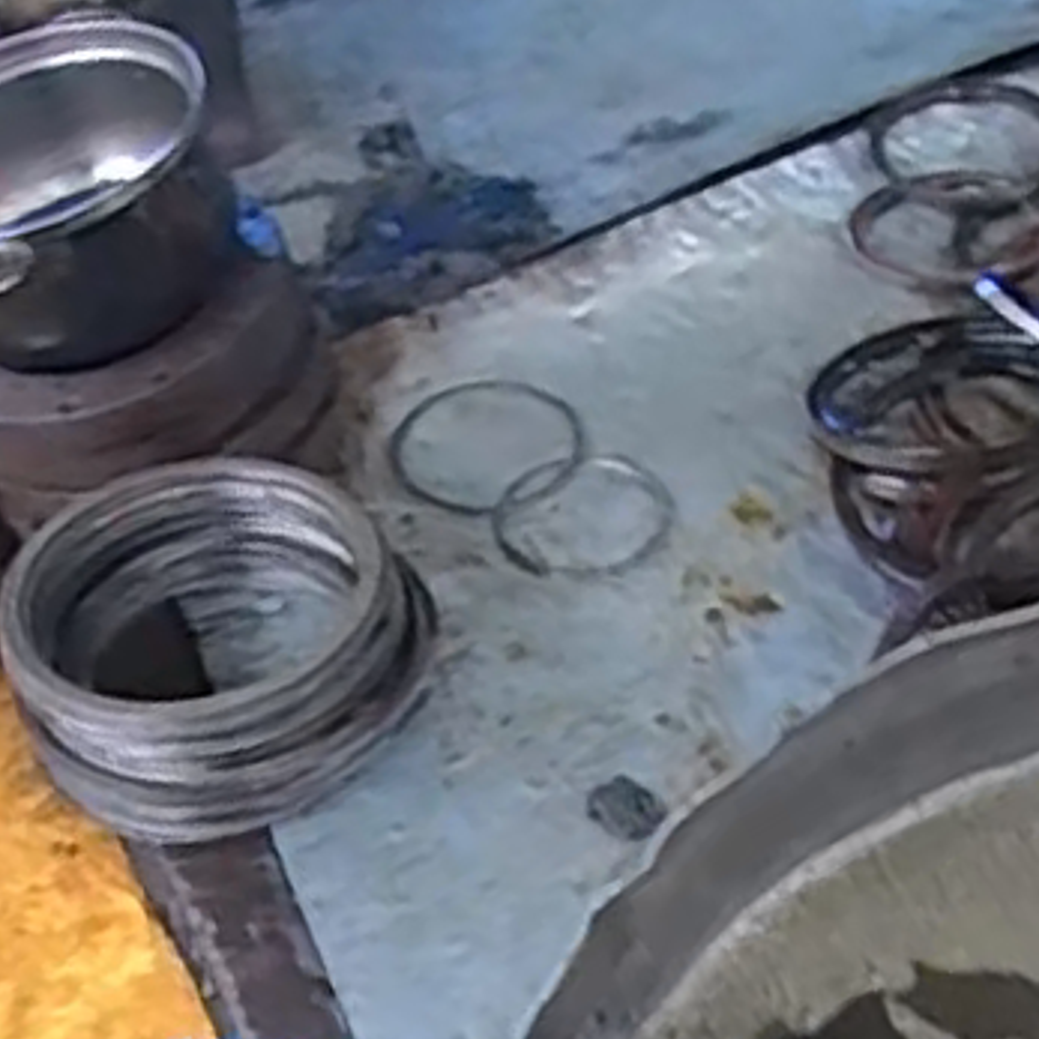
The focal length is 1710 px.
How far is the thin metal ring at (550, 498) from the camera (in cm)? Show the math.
Endpoints: (488, 515), (675, 515)
True size ≈ 11.9 cm
Size in pixels = 675 − 488 = 187 px
Depth = focal length × true size / size in pixels = 1710 × 11.9 / 187 = 108.8 cm
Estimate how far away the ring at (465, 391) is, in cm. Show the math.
Endpoints: (385, 447), (588, 447)
True size ≈ 13.6 cm
Size in pixels = 588 − 385 = 203 px
Depth = focal length × true size / size in pixels = 1710 × 13.6 / 203 = 114.6 cm
